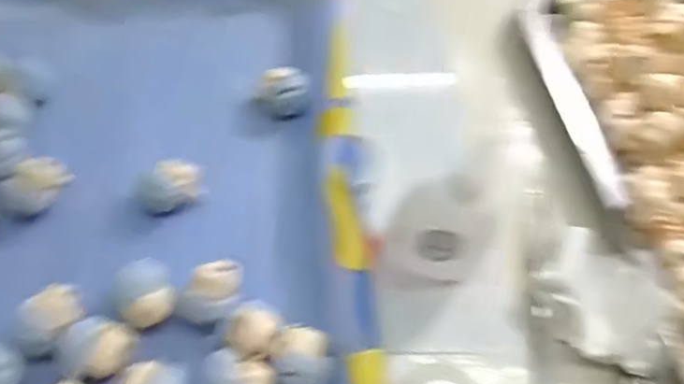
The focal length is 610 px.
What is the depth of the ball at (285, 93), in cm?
32.6
